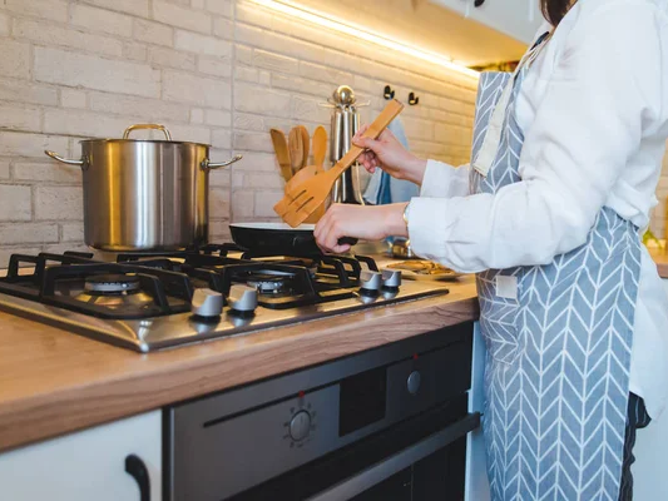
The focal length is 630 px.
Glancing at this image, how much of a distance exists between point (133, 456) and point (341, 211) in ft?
1.48

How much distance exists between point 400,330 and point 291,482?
252 millimetres

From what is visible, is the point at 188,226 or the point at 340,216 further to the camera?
the point at 188,226

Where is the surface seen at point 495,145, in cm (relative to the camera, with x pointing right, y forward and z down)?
(24, 95, -16)

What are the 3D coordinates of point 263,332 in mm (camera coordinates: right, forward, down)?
(-79, 713, 92)

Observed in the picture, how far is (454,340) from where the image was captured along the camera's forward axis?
103 cm

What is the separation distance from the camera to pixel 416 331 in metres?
0.91

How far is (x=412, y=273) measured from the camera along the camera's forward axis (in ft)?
4.25

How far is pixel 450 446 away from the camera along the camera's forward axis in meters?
1.06

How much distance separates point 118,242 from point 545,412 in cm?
76

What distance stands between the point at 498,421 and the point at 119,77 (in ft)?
3.15

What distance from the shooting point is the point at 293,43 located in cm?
161

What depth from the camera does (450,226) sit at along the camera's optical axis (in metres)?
0.82

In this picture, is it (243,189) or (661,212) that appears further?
(661,212)

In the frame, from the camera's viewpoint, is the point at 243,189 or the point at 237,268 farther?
the point at 243,189

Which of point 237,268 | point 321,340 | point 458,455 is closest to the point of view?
point 321,340

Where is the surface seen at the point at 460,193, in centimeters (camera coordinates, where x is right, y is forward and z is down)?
(25, 122, -11)

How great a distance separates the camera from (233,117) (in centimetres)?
148

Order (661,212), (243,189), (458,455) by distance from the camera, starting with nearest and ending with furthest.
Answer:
1. (458,455)
2. (243,189)
3. (661,212)

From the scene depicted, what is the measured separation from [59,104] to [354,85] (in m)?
0.85

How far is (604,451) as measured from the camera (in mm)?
883

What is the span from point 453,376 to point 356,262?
25cm

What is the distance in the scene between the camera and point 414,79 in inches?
79.1
